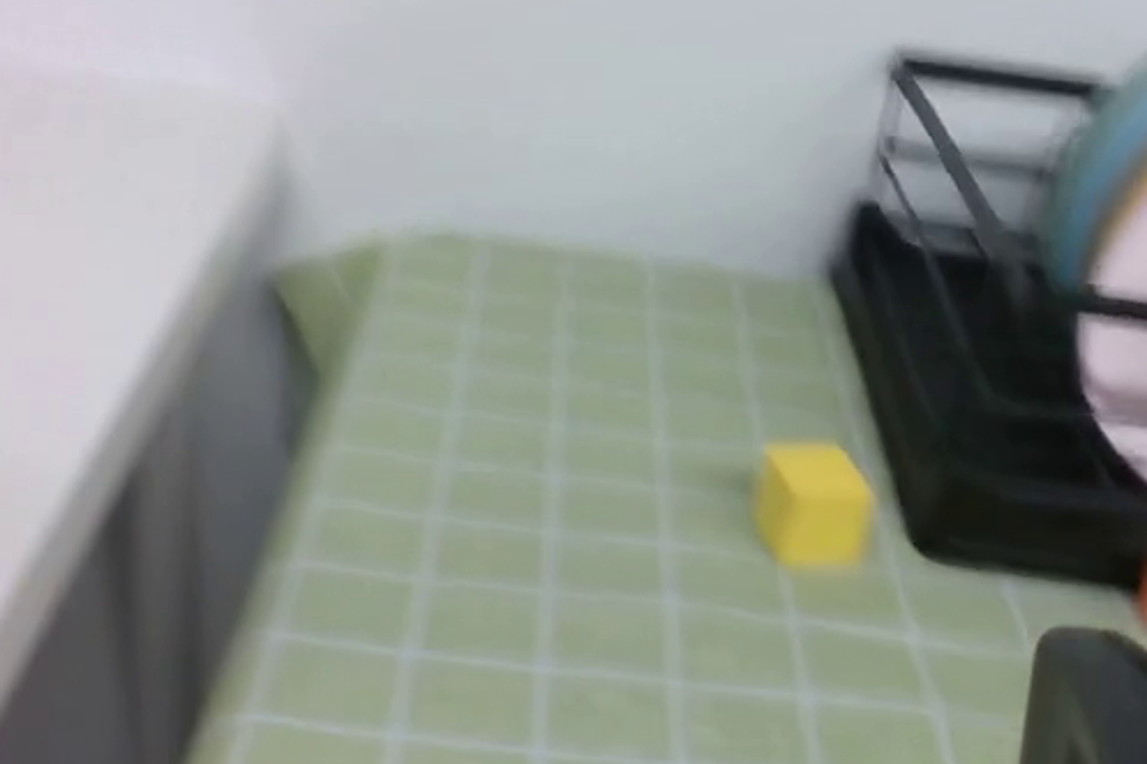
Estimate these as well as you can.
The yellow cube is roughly 2.0 inches across.
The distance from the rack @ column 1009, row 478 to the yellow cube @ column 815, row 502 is 3.6 inches.
